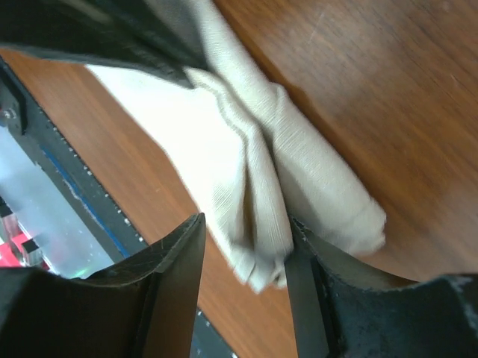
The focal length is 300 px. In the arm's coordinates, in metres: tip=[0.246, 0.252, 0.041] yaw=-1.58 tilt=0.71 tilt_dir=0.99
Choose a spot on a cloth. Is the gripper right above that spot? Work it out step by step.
Cloth: pixel (249, 158)
Spot straight below the gripper: (242, 218)
Gap right in the picture ≈ 0.003 m
Gap up in the picture ≈ 0.033 m
Picture right, in the arm's axes = (cos(yaw), sin(yaw)) = (cos(-1.58), sin(-1.58)) = (-0.009, -1.000)
Picture up, in the arm's axes = (-sin(yaw), cos(yaw)) = (1.000, -0.009)
Move = gap right × picture right + gap up × picture up = 0.003 × (-0.009, -1.000) + 0.033 × (1.000, -0.009) = (0.033, -0.003) m
Target = tip + move = (0.246, 0.252) + (0.033, -0.003) = (0.279, 0.249) m
Distance to move = √(0.033² + (-0.003)²) = 0.033 m
Lined up (within 0.02 m)? 0.033 ≥ 0.02, so no
